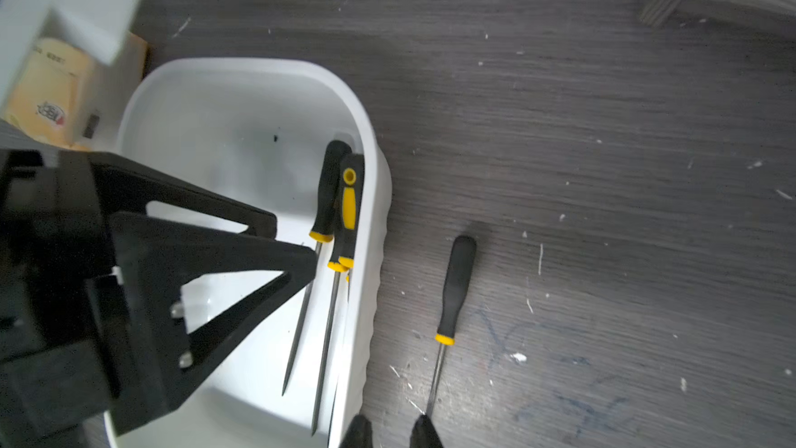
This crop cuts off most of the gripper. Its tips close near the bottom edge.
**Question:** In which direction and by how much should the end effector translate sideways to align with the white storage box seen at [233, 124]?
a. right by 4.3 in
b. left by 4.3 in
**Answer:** b

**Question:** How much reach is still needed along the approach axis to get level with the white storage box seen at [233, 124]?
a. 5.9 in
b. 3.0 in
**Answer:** a

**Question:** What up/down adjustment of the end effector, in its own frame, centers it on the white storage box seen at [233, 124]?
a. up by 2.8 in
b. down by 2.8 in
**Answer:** a

